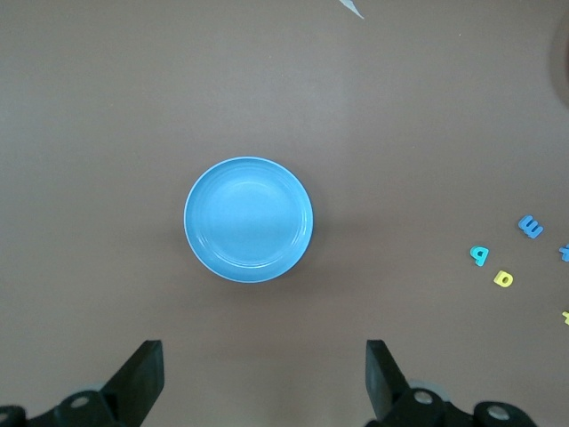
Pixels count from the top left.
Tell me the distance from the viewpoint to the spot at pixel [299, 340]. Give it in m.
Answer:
About 0.592 m
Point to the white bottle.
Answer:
Not in this picture
